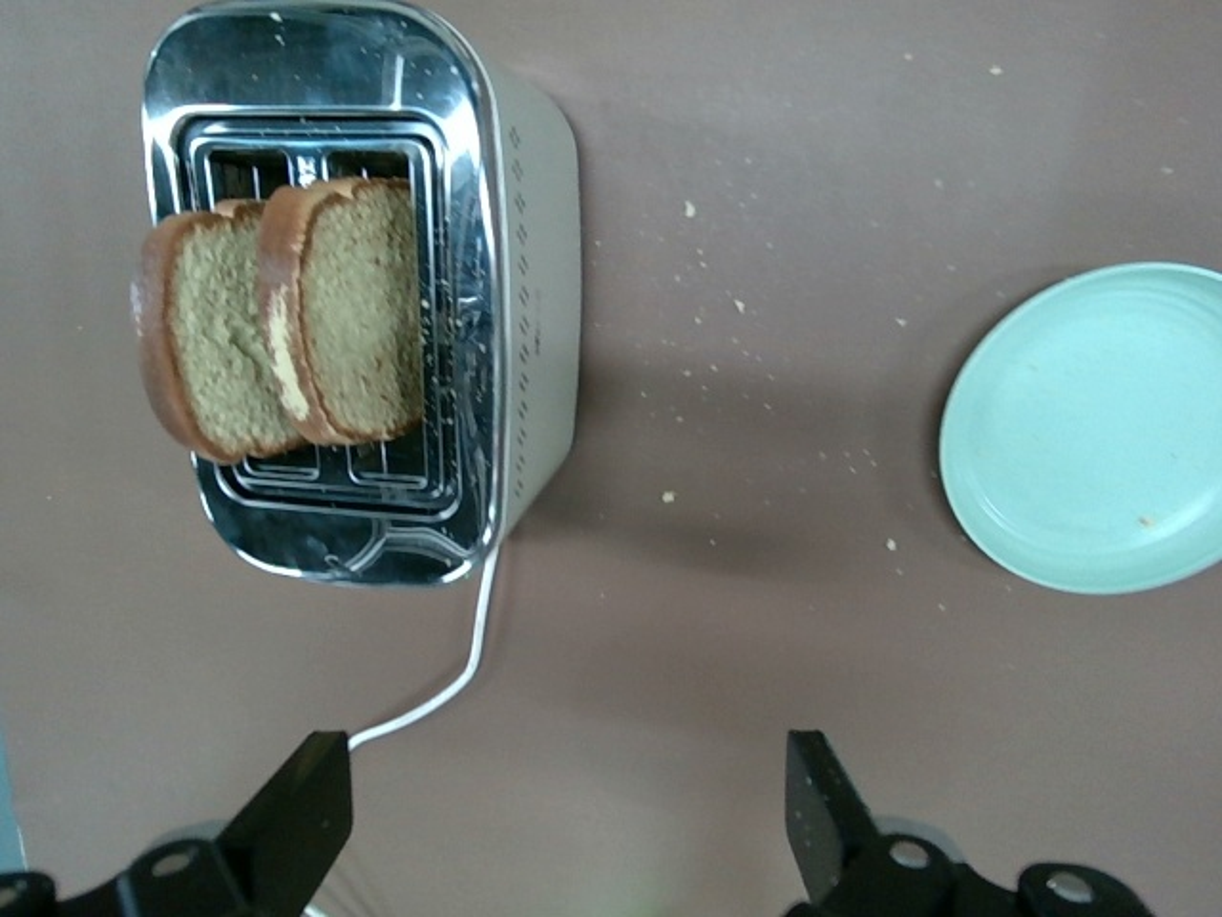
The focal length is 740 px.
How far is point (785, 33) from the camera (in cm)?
41.3
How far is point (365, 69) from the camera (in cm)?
27.8
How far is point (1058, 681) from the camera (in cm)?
50.4
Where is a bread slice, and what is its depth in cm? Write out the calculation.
Location: (337, 239)
Edge pixels: (333, 181), (349, 442)
Apparent span = sqrt((349 - 333)^2 + (442 - 181)^2) = 261 px
Real span: about 10.0 cm
Depth = focal length * real span / apparent span = 740 * 10.0 / 261 = 28.4 cm
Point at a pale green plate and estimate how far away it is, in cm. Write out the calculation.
Location: (1083, 411)
Edge pixels: (1080, 276), (1080, 591)
Apparent span = 591 - 276 = 315 px
Real span: about 19.6 cm
Depth = focal length * real span / apparent span = 740 * 19.6 / 315 = 46.0 cm
